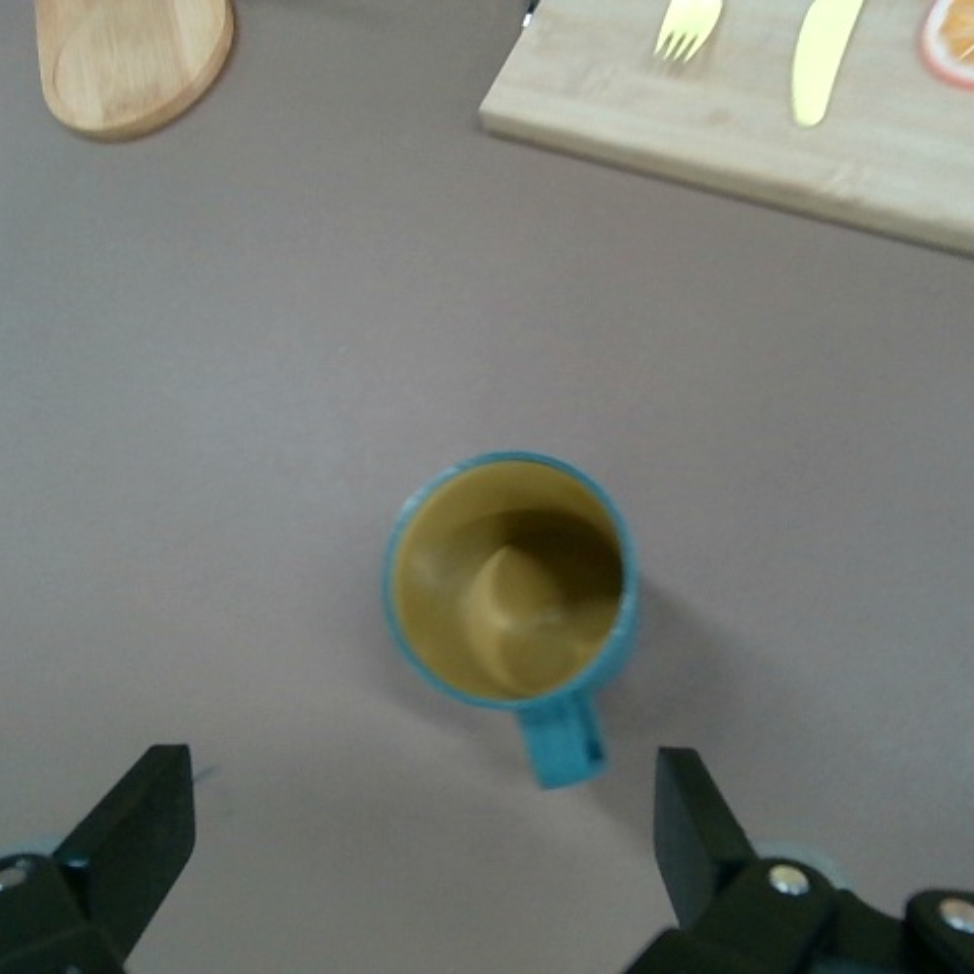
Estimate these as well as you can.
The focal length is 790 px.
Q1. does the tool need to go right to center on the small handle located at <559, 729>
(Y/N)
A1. Y

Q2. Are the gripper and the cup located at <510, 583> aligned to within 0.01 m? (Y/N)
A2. N

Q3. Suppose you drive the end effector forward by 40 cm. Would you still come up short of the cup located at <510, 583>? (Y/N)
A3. N

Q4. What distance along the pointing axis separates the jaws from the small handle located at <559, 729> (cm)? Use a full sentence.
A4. Along the gripper's pointing direction, the small handle located at <559, 729> lies ahead of the fingertips by 7.8 cm.

